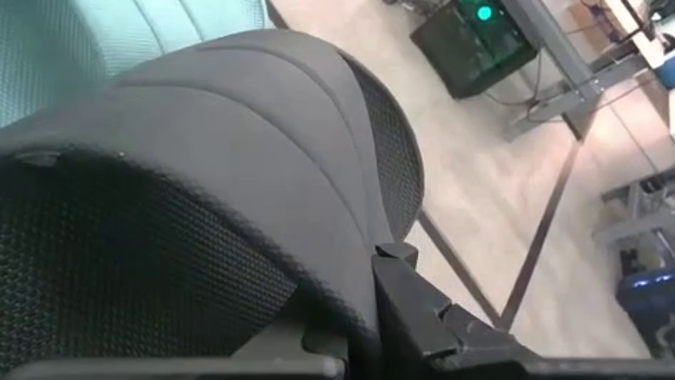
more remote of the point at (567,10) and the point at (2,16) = point at (567,10)
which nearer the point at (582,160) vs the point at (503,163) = point at (503,163)
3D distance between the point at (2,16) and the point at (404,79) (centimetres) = 231
